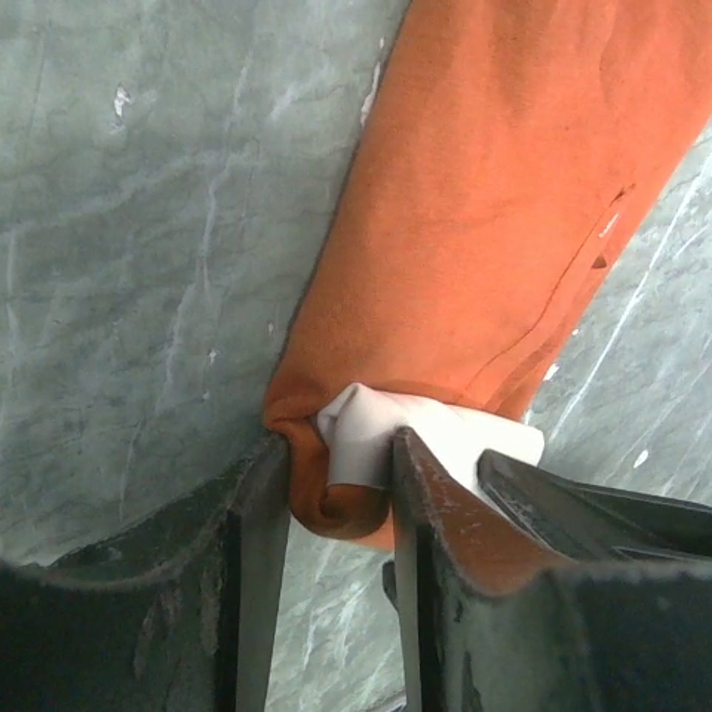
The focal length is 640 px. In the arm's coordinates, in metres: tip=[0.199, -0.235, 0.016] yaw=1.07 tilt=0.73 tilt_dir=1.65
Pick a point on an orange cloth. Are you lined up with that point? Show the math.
Orange cloth: pixel (548, 100)
Where the gripper would land if lowered vertically: (338, 435)
Gap right in the image ≈ 0.053 m
Gap up in the image ≈ 0.070 m
Image right, in the arm's axes = (cos(yaw), sin(yaw)) = (cos(1.07), sin(1.07)) = (0.480, 0.877)
Image up, in the arm's axes = (-sin(yaw), cos(yaw)) = (-0.877, 0.480)
Move = gap right * image right + gap up * image up = 0.053 * (0.480, 0.877) + 0.070 * (-0.877, 0.480) = (-0.036, 0.080) m
Goal = tip + move = (0.199, -0.235) + (-0.036, 0.080) = (0.163, -0.155) m
Length of the move = sqrt((-0.036)^2 + 0.080^2) = 0.088 m
Lined up (within 0.02 m)? 0.088 >= 0.02, so no
